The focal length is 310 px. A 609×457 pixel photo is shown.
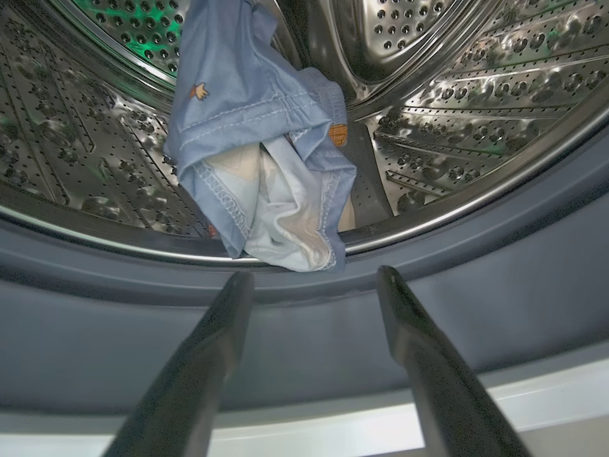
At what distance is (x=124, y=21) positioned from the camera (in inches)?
12.06

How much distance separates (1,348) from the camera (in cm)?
10.5

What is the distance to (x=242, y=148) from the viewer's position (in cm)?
13.9

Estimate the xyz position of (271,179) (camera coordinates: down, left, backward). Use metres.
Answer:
(-0.022, 0.016, -0.146)

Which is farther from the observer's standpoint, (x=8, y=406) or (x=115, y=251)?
(x=115, y=251)

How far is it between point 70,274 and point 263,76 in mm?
117

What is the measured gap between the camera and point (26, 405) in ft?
0.327

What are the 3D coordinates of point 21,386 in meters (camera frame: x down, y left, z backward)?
(0.051, 0.091, -0.102)

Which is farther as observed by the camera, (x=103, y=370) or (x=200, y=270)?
(x=200, y=270)

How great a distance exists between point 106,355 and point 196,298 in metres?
0.042

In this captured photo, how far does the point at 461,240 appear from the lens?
0.142 metres

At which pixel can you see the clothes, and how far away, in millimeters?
(262, 159), 145 millimeters

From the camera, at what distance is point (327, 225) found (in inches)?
6.10

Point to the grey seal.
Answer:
[490, 285]

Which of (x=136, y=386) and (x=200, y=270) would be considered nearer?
(x=136, y=386)

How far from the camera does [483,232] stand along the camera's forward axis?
0.136 meters

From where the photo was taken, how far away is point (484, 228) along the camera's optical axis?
5.35 inches

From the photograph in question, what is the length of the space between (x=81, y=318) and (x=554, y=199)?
194 millimetres

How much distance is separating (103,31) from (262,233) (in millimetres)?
308
